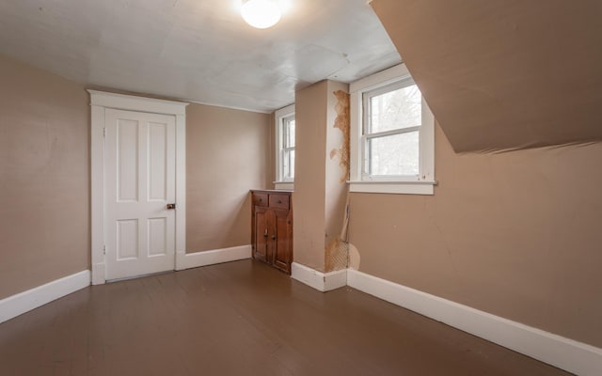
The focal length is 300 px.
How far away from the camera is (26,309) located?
2607 mm

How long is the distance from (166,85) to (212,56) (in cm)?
103

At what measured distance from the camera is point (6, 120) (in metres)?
2.52

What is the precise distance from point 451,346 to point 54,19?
342cm

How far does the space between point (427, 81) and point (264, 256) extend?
119 inches

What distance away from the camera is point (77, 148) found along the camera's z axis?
316 centimetres

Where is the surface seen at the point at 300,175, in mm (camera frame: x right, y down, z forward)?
(-5, -145, 3434)

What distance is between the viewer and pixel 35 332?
7.39ft

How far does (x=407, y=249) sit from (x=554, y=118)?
4.70ft

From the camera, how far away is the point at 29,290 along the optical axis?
2.66m

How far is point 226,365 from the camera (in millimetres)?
1852

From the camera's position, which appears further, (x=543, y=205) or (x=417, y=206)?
(x=417, y=206)

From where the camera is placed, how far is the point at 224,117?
13.8 feet

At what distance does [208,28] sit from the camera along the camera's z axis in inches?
81.8

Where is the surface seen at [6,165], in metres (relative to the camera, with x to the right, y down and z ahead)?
(-2.48, -0.19, 2.52)

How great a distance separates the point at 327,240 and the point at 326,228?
119 mm

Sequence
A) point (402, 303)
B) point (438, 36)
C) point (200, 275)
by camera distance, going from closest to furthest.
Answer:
1. point (438, 36)
2. point (402, 303)
3. point (200, 275)

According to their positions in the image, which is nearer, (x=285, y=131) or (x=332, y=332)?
(x=332, y=332)

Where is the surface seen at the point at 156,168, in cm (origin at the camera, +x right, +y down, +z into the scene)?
(-178, -24, 369)

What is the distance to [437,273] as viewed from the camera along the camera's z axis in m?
2.46

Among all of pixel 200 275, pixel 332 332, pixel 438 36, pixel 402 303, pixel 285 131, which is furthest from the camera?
pixel 285 131

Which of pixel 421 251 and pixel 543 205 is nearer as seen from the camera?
pixel 543 205

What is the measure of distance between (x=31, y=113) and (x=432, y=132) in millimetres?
3538
